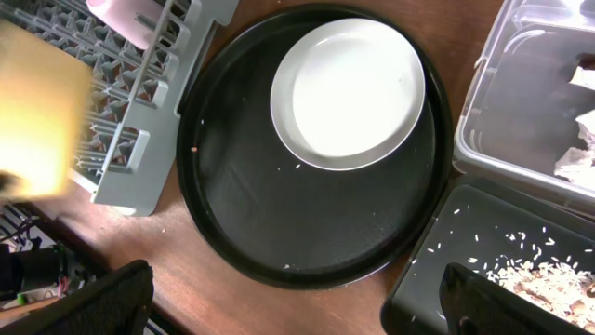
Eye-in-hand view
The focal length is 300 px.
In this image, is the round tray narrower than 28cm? No.
